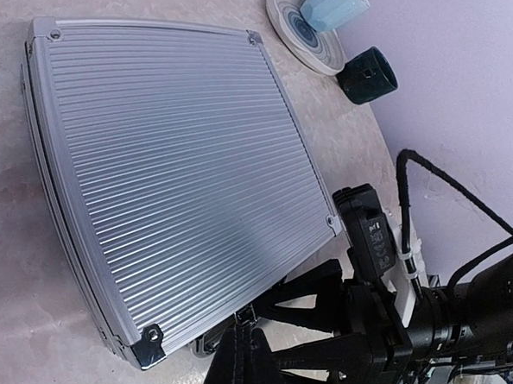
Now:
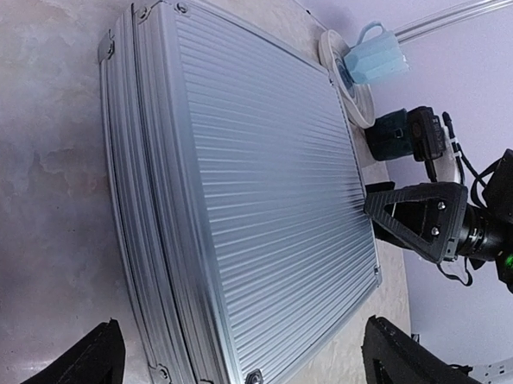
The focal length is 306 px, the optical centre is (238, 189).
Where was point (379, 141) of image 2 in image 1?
[352, 84]
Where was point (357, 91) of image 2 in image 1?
[321, 40]
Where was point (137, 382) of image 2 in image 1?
[92, 345]
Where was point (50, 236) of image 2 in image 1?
[5, 237]
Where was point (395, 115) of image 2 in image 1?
[364, 55]
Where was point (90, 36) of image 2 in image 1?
[13, 73]
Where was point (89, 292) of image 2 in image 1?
[40, 274]
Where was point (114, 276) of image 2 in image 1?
[58, 259]
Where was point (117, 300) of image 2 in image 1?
[64, 278]
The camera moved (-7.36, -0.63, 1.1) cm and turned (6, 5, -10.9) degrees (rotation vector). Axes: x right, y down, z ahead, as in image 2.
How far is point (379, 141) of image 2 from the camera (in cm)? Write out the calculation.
Same point in image 1: (352, 84)
Lens distortion: too large to triangulate
Depth by eye ≈ 51.1 cm
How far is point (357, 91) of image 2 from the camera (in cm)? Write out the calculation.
Same point in image 1: (321, 40)
Lens distortion: too large to triangulate
Depth by eye ≈ 53.2 cm
